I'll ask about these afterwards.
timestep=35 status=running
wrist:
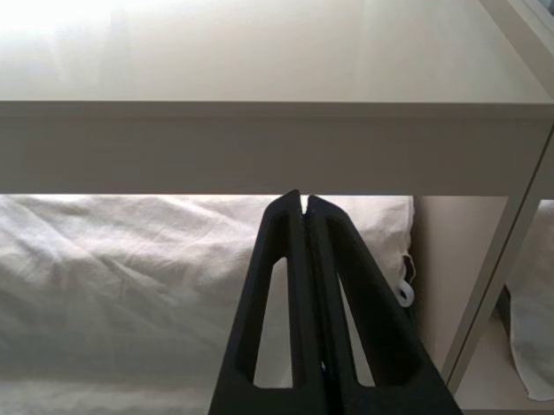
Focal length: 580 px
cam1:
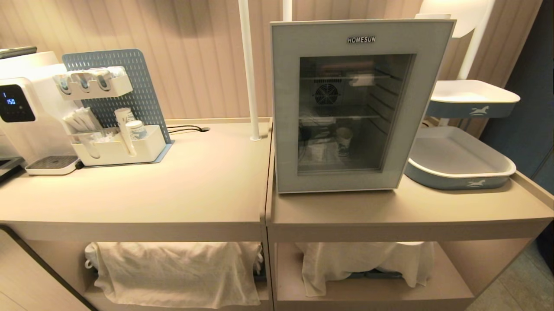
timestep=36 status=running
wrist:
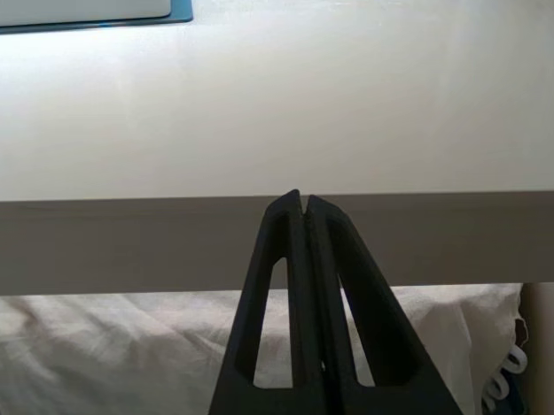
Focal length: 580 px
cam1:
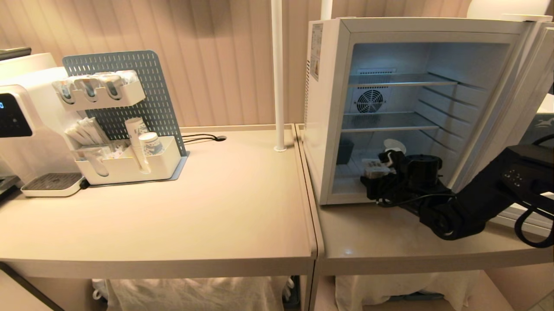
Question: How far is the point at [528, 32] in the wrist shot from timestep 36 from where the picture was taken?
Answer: Approx. 60.7 centimeters

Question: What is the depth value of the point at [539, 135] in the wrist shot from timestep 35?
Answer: Approx. 51.1 centimeters

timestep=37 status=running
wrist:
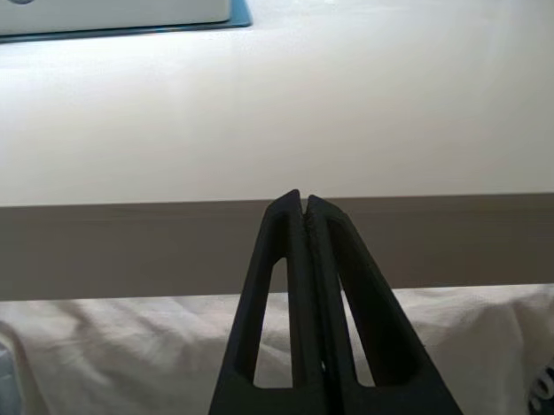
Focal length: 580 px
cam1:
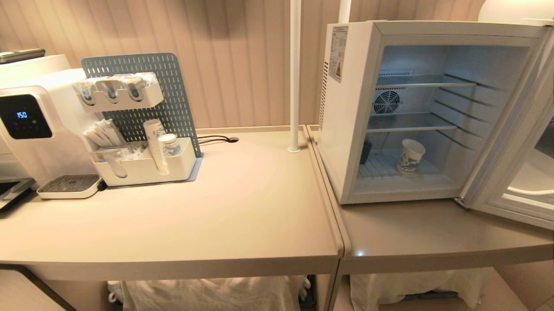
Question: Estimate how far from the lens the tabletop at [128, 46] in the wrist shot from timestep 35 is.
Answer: Approx. 54.8 centimeters

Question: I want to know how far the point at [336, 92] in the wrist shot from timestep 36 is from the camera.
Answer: Approx. 50.1 centimeters

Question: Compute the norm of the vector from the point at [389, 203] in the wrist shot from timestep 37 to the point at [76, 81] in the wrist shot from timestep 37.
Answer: Approx. 30.8 centimeters

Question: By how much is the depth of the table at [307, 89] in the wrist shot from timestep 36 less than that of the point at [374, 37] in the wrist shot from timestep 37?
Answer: 10.4 centimeters

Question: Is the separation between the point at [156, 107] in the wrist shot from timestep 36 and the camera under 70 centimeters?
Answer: Yes

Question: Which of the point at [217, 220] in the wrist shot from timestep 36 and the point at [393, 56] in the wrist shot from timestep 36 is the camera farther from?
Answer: The point at [393, 56] in the wrist shot from timestep 36

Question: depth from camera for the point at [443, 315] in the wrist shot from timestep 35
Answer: Approx. 75.5 centimeters

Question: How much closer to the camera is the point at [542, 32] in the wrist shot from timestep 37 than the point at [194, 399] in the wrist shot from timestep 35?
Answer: 19.0 centimeters

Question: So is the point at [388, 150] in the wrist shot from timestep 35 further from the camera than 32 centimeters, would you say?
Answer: Yes

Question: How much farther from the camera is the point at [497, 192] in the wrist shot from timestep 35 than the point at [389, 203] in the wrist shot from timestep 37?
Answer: 15.6 centimeters

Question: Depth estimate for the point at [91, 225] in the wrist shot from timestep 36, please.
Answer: Approx. 39.6 centimeters

